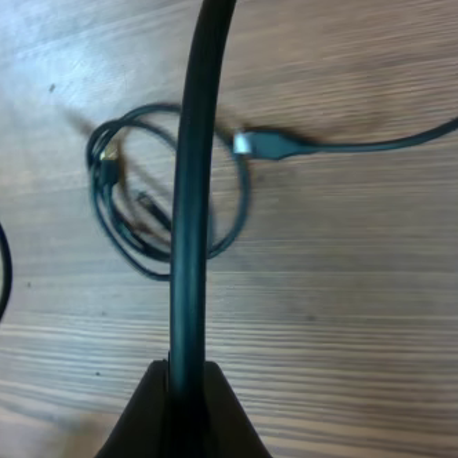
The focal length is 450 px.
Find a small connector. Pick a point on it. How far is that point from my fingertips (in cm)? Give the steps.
Where the fingertips would meet: at (184, 383), depth ≈ 9.5 cm
Small connector: at (262, 144), depth ≈ 30.1 cm
Ahead = object depth - fingertip depth = 30.1 - 9.5 = 20.6 cm
Right of the fingertips ≈ 5.2 cm
Down from the fingertips ≈ -8.6 cm
Distance = sqrt(ahead^2 + right^2 + down^2) = sqrt(20.6^2 + 5.2^2 + (-8.6)^2) = 22.9 cm
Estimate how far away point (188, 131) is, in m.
0.093
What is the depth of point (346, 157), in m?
0.289
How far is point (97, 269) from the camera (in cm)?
38.9
